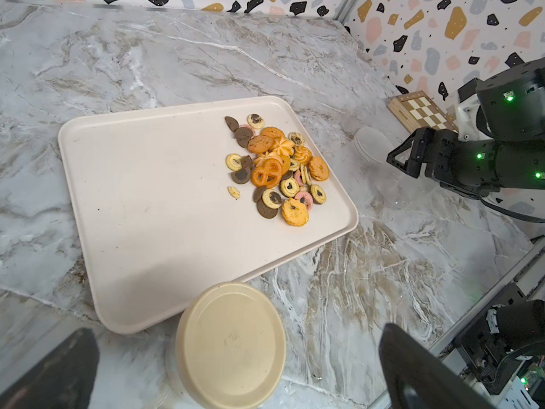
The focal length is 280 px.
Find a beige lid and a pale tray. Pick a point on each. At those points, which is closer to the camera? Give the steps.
Beige lid: at (231, 339), depth ≈ 20.5 cm
Pale tray: at (169, 237), depth ≈ 33.9 cm
Depths: 20.5 < 33.9
Closer to the camera: beige lid
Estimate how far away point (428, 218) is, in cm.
50.5
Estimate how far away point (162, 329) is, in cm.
29.2
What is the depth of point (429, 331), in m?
0.389
